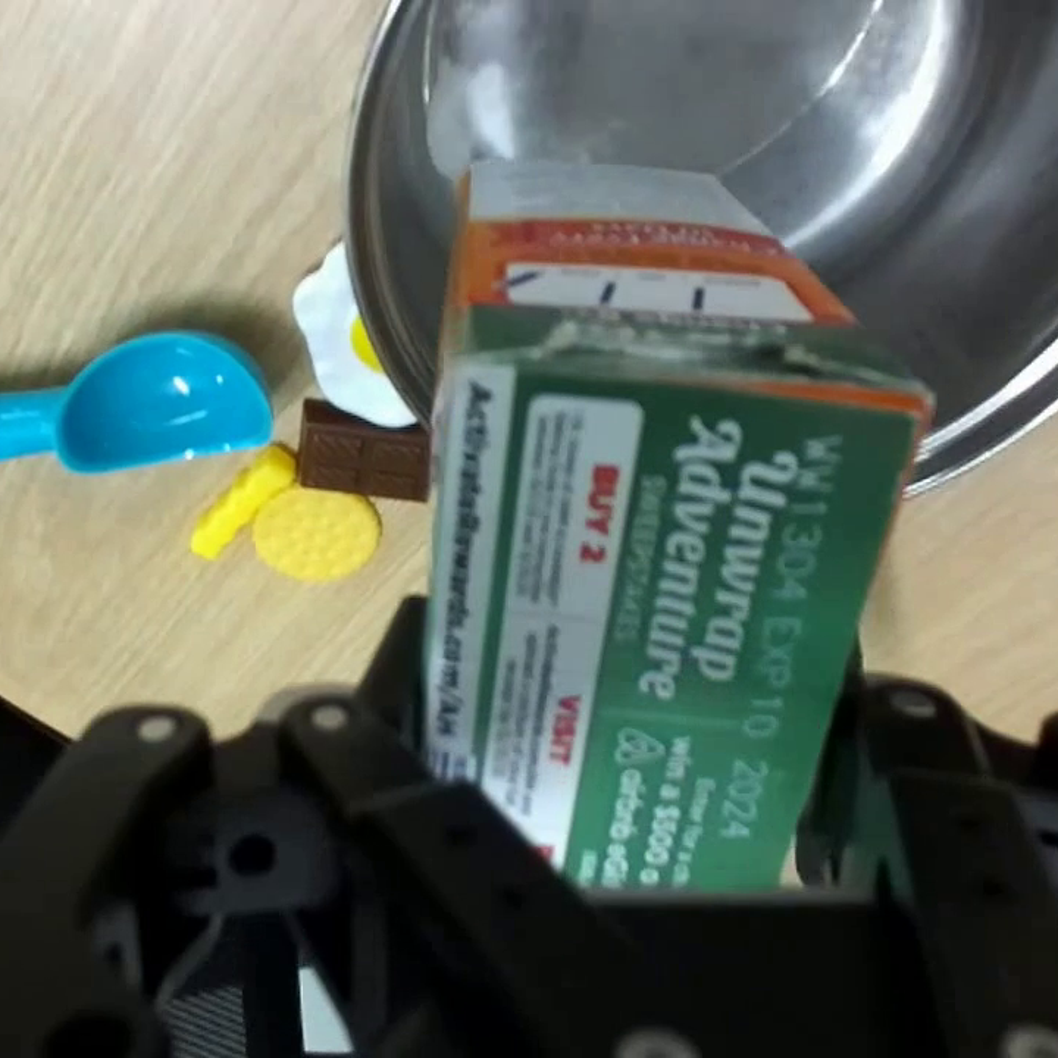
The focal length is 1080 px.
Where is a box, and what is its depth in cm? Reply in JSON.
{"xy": [666, 589], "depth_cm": 11.8}
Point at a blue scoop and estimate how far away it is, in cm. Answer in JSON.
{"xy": [22, 426], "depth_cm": 34.7}
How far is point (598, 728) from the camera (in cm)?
12.7
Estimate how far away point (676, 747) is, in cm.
12.9
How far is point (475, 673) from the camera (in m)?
0.12
